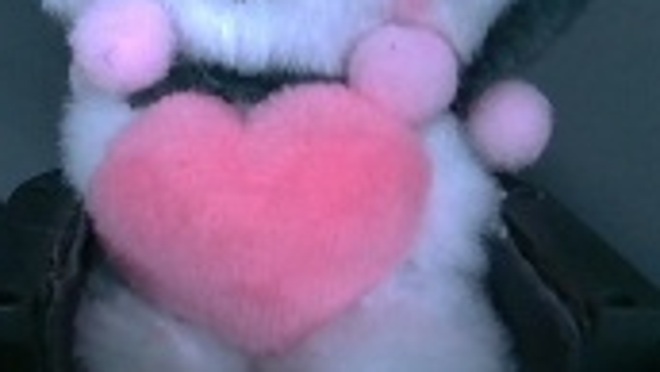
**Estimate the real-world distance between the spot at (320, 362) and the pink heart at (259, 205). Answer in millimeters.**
13 millimeters

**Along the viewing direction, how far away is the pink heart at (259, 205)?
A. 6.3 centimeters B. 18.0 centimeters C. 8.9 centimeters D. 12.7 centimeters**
A

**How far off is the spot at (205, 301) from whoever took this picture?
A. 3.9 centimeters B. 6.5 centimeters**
B

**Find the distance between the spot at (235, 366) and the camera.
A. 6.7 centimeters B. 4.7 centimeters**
A

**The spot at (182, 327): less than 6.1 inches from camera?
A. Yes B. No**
A

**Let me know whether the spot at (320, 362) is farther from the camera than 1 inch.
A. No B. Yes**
B

